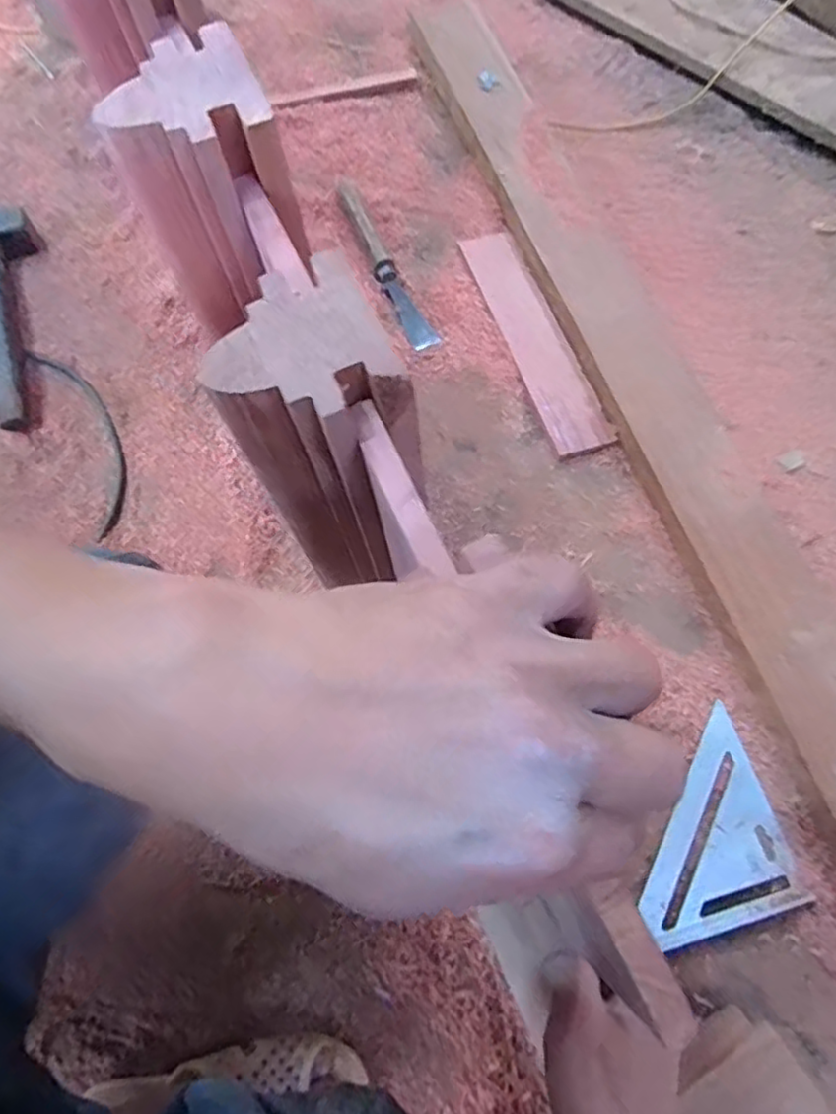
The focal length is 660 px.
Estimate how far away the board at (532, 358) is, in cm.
83.2
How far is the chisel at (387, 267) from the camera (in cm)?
87.2
